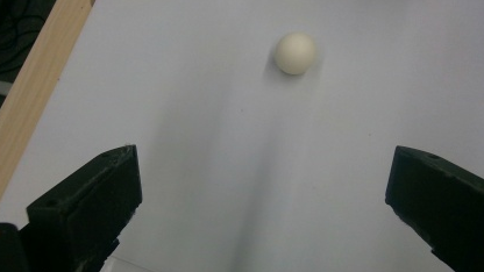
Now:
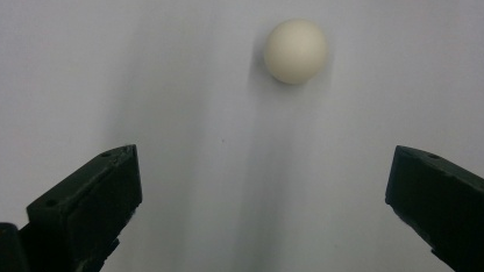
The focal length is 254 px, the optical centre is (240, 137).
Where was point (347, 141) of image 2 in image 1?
[328, 117]
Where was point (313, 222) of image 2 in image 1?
[299, 171]
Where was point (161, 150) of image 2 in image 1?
[198, 116]
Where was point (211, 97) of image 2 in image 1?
[237, 83]
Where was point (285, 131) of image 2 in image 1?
[285, 109]
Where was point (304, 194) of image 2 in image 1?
[294, 152]
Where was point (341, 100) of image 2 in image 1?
[326, 91]
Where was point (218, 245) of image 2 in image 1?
[229, 183]
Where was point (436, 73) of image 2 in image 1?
[394, 77]
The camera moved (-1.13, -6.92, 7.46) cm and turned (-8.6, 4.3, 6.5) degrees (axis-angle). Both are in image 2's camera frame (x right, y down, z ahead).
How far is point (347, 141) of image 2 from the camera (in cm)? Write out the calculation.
Match in image 1: (328, 117)
Lens distortion: small
Corrected for the turn = (328, 117) rotated by (8.6, -4.3, -6.5) degrees = (304, 70)
Shift in y = 70 - 141 = -71 px
Pixels from centre = 70 - 137 = -67 px
Depth = (focal length × move down - pixels from centre × move ahead) / shift = (254 × (-6.92) - (-67) × 7.46) / (-71) = (-1757.68 - (-499.82)) / (-71) = -1257.86 / (-71) = 17.7 cm
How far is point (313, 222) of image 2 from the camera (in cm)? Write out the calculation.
Match in image 1: (299, 171)
Lens distortion: small
Corrected for the turn = (299, 171) rotated by (8.6, -4.3, -6.5) degrees = (280, 127)
Shift in y = 127 - 222 = -95 px
Pixels from centre = 127 - 137 = -10 px
Depth = (focal length × move down - pixels from centre × move ahead) / shift = (254 × (-6.92) - (-10) × 7.46) / (-95) = (-1757.68 - (-74.6)) / (-95) = -1683.08 / (-95) = 17.7 cm
